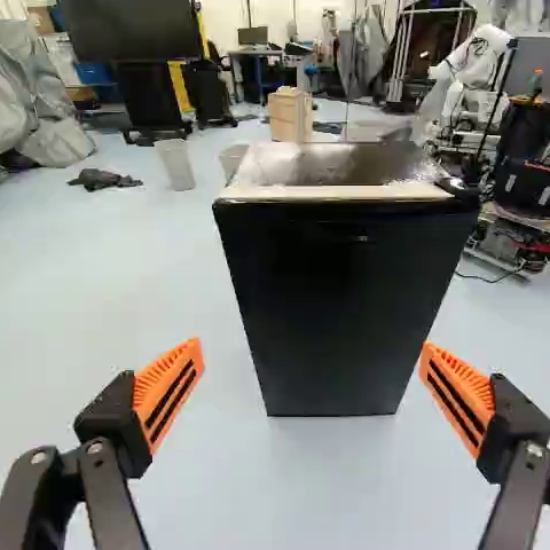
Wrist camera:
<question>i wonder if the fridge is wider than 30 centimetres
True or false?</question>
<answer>True.</answer>
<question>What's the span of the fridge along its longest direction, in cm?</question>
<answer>87.6</answer>
